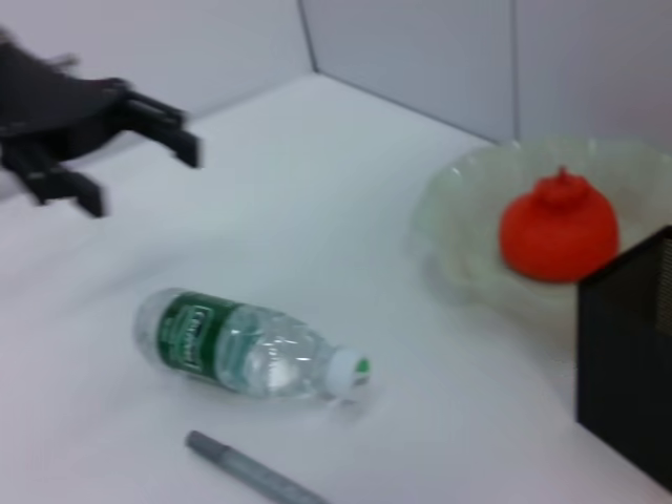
As the crow flies, the bottle at pixel [246, 347] to the glue stick at pixel [252, 475] is 82 mm.
From the look of it, the point at [542, 330] is 455 mm from the camera.
The distance from the point at [519, 19] to the point at [92, 98] is 372 mm.
The distance from the camera to the point at [460, 126] minus the distance to the point at [92, 98] comes out to 306 mm.
